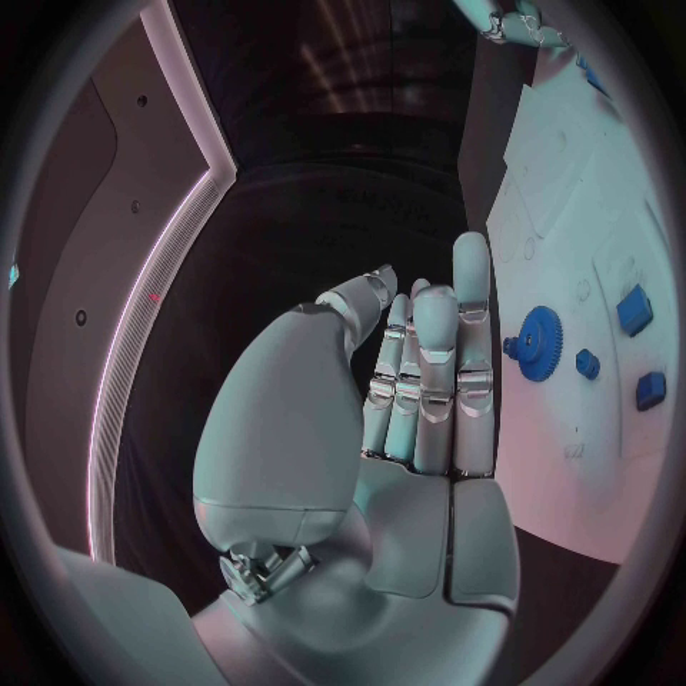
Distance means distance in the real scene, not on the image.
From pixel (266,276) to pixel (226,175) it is 1015 millimetres.
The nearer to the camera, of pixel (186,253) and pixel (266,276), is pixel (266,276).
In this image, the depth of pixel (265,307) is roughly 790 millimetres.
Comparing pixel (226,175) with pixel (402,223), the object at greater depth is pixel (226,175).
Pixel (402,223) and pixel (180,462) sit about 1363 millimetres from each other.
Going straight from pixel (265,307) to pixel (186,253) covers 874 millimetres.
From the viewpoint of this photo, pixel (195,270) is 956 millimetres away.
